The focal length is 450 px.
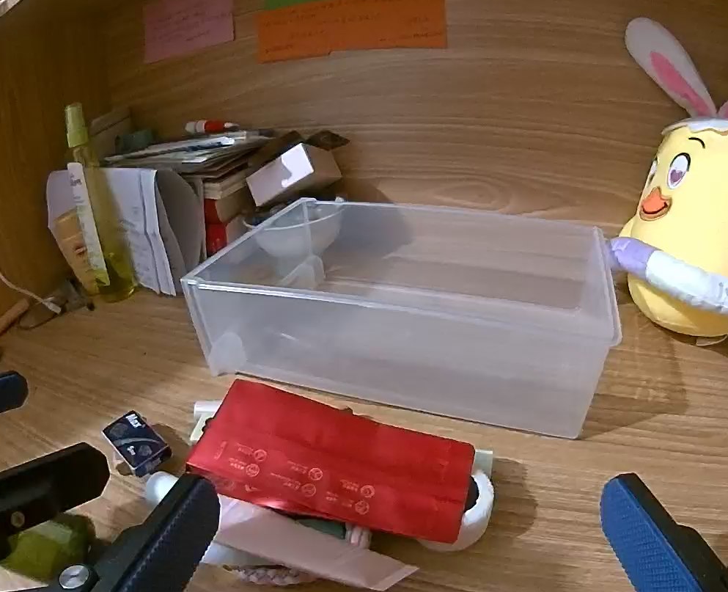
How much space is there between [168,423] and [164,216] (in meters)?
0.209

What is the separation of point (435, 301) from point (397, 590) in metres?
0.250

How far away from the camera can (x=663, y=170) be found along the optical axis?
28.1 centimetres

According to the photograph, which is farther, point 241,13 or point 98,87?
point 98,87

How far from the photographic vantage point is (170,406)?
29.0 cm

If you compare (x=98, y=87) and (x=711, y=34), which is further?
(x=98, y=87)

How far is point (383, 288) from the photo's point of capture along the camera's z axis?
404 millimetres

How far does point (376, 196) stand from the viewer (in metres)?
0.487

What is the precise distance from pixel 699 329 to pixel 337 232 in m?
0.310

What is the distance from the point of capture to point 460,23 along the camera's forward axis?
37.0 centimetres

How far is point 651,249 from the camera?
0.260 meters

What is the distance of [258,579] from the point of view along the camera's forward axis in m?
0.169

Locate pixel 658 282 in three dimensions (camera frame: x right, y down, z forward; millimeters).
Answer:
(191, -14, 251)

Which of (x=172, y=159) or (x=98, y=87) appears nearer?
(x=172, y=159)

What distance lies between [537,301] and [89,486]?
13.44 inches

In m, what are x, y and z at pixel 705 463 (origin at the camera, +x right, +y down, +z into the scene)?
(0.197, 0.092, 0.193)

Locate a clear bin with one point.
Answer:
(417, 306)

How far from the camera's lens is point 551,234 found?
0.329 metres
